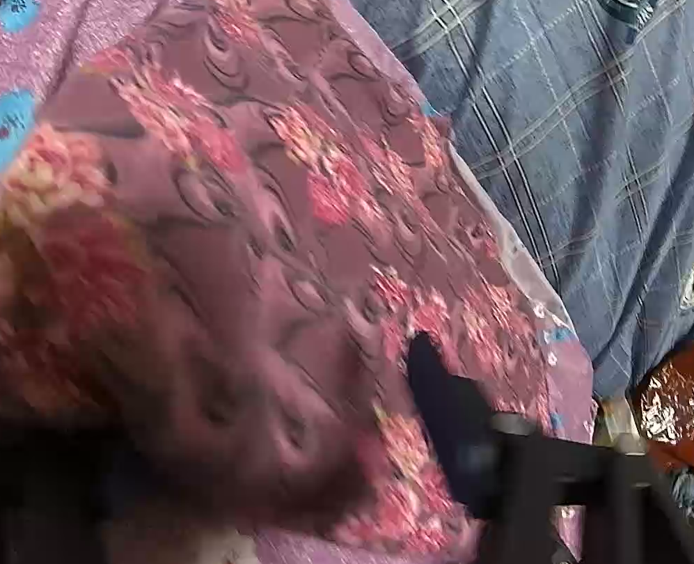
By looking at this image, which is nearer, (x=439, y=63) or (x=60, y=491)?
(x=60, y=491)

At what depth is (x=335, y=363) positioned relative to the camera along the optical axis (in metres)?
0.13

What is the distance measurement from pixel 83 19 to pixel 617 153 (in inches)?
18.76

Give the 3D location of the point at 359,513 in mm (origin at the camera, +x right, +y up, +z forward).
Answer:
(6, -70, 116)

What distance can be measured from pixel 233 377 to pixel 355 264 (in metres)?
0.08

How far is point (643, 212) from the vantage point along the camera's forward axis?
16.96 inches

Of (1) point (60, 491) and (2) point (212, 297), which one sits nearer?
(1) point (60, 491)

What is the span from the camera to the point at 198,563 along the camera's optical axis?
0.10 metres

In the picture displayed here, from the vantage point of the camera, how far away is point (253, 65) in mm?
158

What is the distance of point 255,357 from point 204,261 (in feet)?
0.09

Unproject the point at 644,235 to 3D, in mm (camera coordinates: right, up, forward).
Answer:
(383, 45, 450)

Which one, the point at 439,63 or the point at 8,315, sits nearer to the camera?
the point at 8,315

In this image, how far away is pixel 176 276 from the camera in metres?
0.09

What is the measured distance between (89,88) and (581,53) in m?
0.42

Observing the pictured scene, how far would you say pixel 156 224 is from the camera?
0.09 metres

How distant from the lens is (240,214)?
0.12m

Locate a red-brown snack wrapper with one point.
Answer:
(681, 412)

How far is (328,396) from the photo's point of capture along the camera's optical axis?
0.12 m
